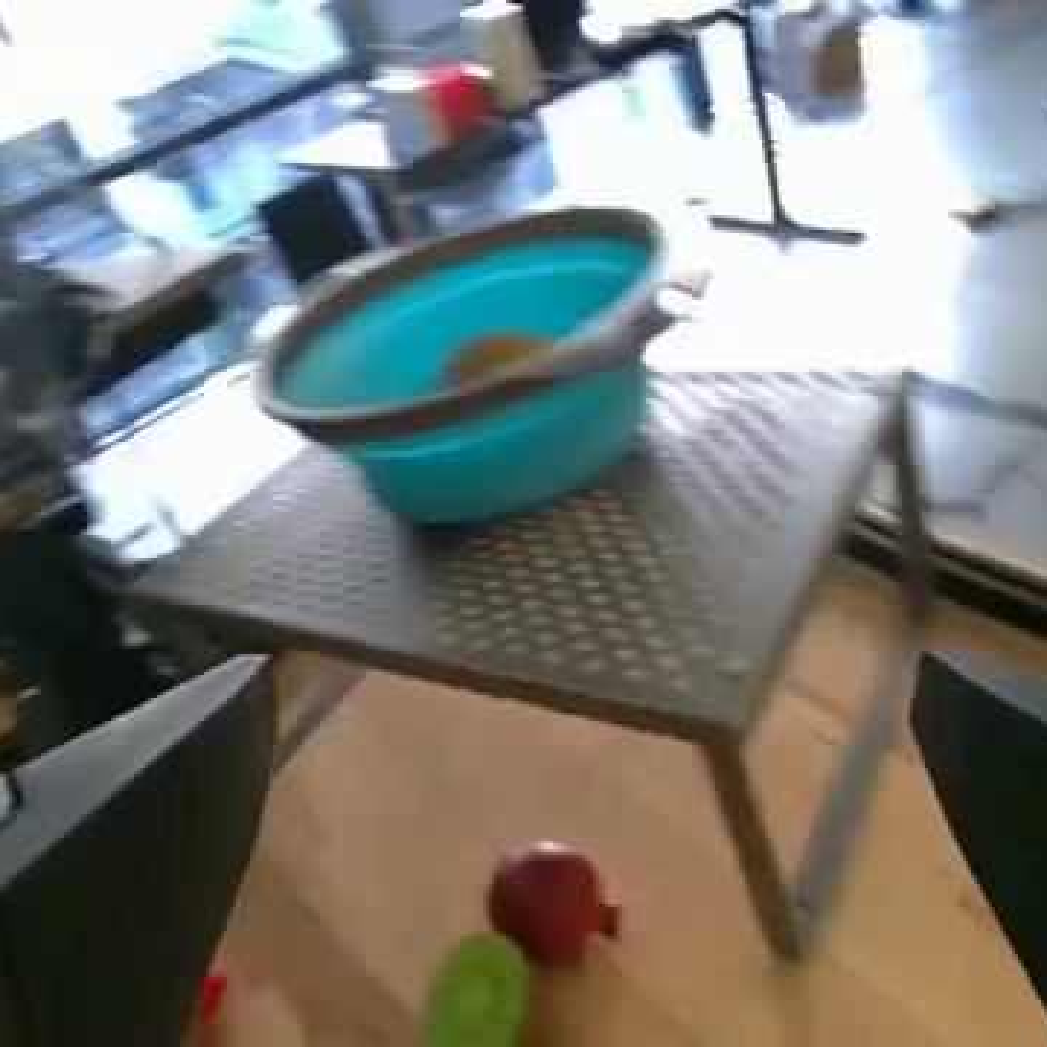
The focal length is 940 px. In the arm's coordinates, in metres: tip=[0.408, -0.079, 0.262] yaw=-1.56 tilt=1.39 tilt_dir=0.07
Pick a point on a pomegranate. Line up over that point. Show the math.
Pomegranate: pixel (551, 900)
Spot straight below the gripper: below the image
Offset right in the image ≈ -0.085 m
Offset up in the image ≈ 0.150 m
Image right, in the arm's axes = (cos(yaw), sin(yaw)) = (cos(-1.56), sin(-1.56)) = (0.011, -1.000)
Image up, in the arm's axes = (-sin(yaw), cos(yaw)) = (1.000, 0.011)
Move = offset right × image right + offset up × image up = -0.085 × (0.011, -1.000) + 0.150 × (1.000, 0.011) = (0.149, 0.087) m
New position = tip + move = (0.408, -0.079) + (0.149, 0.087) = (0.557, 0.008) m
Distance to move = √(0.149² + 0.087²) = 0.173 m
Lined up already (within 0.02 m)? 0.173 ≥ 0.02, so no
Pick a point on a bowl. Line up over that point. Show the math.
Bowl: pixel (469, 356)
Spot straight below the gripper: below the image
Offset right in the image ≈ -0.064 m
Offset up in the image ≈ 0.330 m
Image right, in the arm's axes = (cos(yaw), sin(yaw)) = (cos(-1.56), sin(-1.56)) = (0.011, -1.000)
Image up, in the arm's axes = (-sin(yaw), cos(yaw)) = (1.000, 0.011)
Move = offset right × image right + offset up × image up = -0.064 × (0.011, -1.000) + 0.330 × (1.000, 0.011) = (0.329, 0.068) m
New position = tip + move = (0.408, -0.079) + (0.329, 0.068) = (0.737, -0.011) m
Distance to move = √(0.329² + 0.068²) = 0.336 m
Lined up already (within 0.02 m)? 0.336 ≥ 0.02, so no
